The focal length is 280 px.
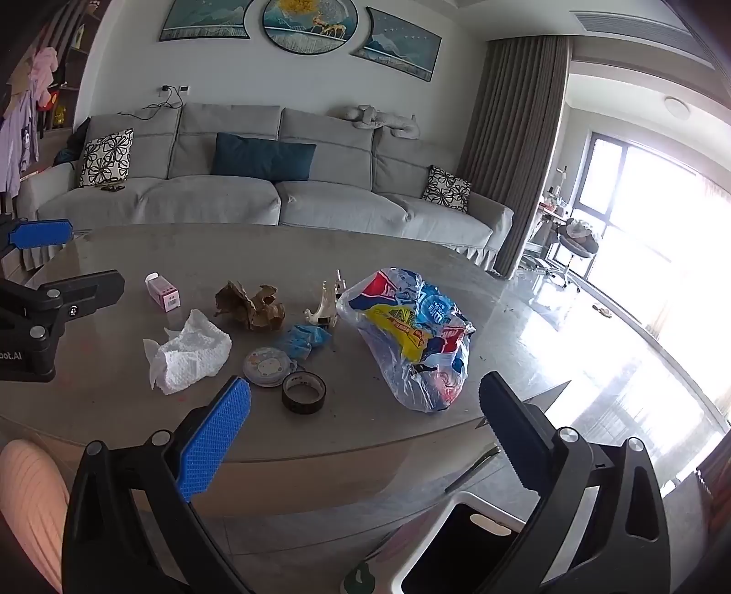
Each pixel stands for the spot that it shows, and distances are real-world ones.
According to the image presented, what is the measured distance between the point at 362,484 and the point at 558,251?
4.14 m

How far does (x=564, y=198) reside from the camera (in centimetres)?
296.4

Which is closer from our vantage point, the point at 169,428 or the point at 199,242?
the point at 169,428

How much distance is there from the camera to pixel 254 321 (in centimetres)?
34.7

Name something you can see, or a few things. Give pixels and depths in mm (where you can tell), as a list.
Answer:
- white bin (462,548)
- bag (411,338): 296 mm
- tape roll (304,392): 299 mm

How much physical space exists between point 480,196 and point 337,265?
6.308 feet

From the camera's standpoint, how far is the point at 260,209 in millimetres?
1234

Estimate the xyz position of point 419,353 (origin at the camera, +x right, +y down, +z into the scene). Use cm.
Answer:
(5.5, 5.3, 27.8)

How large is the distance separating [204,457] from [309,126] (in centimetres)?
209.5

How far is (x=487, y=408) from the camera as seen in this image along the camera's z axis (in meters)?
0.10

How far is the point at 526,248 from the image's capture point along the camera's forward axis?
3.11 meters

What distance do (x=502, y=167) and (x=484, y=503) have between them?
2.50 metres

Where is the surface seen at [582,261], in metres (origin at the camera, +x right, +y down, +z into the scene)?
(3.005, -0.546, 2.990)

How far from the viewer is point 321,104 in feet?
5.79

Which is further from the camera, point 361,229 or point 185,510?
point 361,229

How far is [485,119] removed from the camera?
2.10 meters

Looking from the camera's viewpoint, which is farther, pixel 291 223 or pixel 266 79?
pixel 266 79

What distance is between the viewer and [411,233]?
5.371 ft
